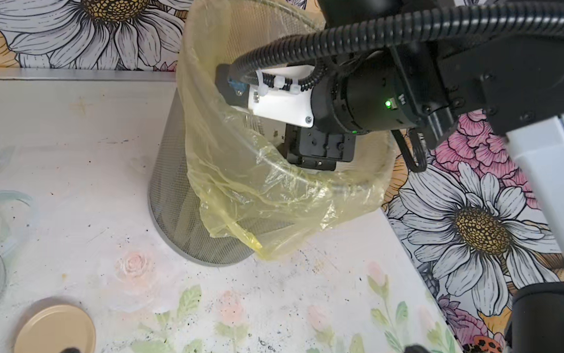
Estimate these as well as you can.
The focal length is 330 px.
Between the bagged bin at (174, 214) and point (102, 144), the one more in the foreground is the bagged bin at (174, 214).
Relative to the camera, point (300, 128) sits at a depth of thirty-one centimetres.
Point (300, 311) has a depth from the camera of fifty-four centimetres.
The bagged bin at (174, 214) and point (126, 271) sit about ten centimetres from each other.
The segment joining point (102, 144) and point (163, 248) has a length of nineteen centimetres.
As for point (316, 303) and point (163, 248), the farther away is point (316, 303).
